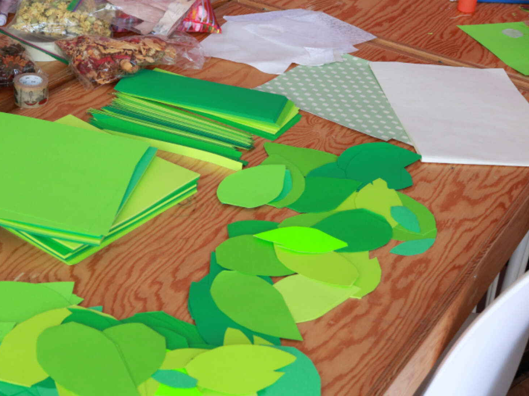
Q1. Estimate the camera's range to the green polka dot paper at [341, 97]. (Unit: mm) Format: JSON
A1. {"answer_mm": 1293}

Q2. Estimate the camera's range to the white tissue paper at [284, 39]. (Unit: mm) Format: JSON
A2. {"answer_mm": 1432}

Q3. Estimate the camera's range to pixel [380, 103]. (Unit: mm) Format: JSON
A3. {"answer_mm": 1277}

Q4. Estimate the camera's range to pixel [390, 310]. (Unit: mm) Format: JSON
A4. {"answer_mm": 969}

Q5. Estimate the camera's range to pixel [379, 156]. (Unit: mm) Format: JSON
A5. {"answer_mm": 1161}

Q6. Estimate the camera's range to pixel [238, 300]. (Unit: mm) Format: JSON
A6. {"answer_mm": 963}

